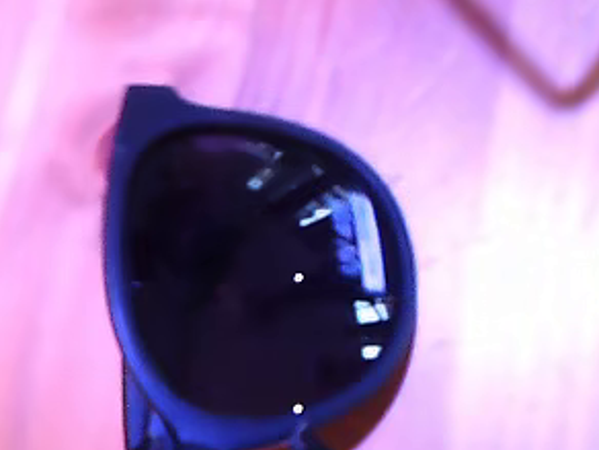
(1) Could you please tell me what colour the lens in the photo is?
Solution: Very dark, almost black
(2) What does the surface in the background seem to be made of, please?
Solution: It seems to be made of wood.
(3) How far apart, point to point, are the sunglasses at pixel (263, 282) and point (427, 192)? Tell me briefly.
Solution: Roughly 4.2 cm in a straight line.
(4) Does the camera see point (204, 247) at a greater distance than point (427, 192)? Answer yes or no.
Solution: No.
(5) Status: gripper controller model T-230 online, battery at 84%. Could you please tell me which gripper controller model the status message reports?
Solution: T-230
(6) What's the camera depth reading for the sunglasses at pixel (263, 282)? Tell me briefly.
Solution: Approximately 13.5 cm.
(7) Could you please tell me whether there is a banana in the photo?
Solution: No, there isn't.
